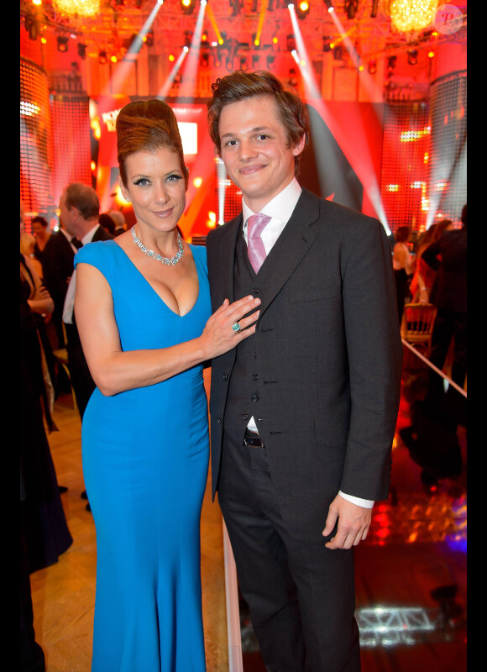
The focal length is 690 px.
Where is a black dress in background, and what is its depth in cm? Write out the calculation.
Position in the image: (36, 456)
Edge pixels: (21, 280), (44, 567)
Apparent size = sqrt((44 - 21)**2 + (567 - 280)**2) = 288 px
Physical size ~ 115.8 cm
Depth = focal length * physical size / apparent size = 690 * 115.8 / 288 = 277.4 cm
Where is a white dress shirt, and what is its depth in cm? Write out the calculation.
Position in the image: (269, 238)
Edge pixels: (272, 200), (348, 500)
Apparent size = sqrt((348 - 272)**2 + (500 - 200)**2) = 309 px
Physical size ~ 79.4 cm
Depth = focal length * physical size / apparent size = 690 * 79.4 / 309 = 177.3 cm
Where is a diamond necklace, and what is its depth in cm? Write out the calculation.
Position in the image: (155, 254)
Edge pixels: (133, 241), (180, 257)
Apparent size = sqrt((180 - 133)**2 + (257 - 241)**2) = 50 px
Physical size ~ 13.7 cm
Depth = focal length * physical size / apparent size = 690 * 13.7 / 50 = 189.1 cm
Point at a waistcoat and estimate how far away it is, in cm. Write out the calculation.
Position in the image: (245, 354)
Edge pixels: (242, 234), (242, 439)
Apparent size = 439 - 234 = 205 px
Physical size ~ 53.0 cm
Depth = focal length * physical size / apparent size = 690 * 53.0 / 205 = 178.4 cm
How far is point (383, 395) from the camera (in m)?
1.650
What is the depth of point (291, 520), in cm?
179.6
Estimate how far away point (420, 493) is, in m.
3.427
